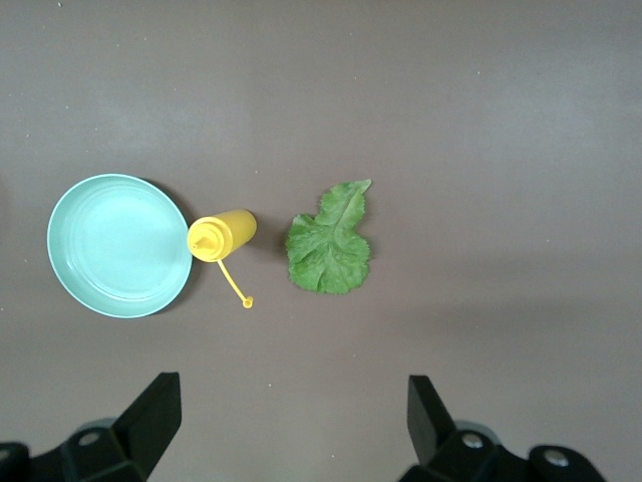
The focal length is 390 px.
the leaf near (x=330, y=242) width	10.4 cm
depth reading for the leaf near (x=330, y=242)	53.0 cm
